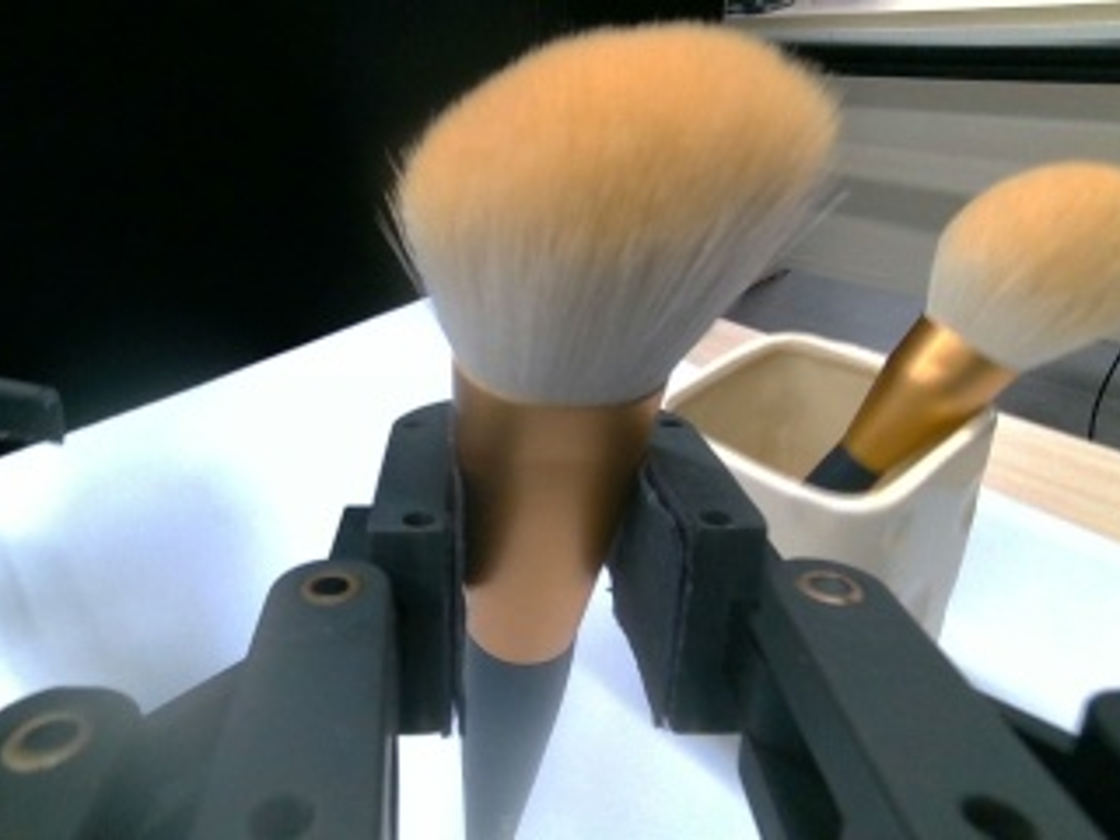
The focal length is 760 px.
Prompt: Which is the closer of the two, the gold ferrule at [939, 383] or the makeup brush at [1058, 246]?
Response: makeup brush

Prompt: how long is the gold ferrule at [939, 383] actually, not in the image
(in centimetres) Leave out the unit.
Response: 4.3

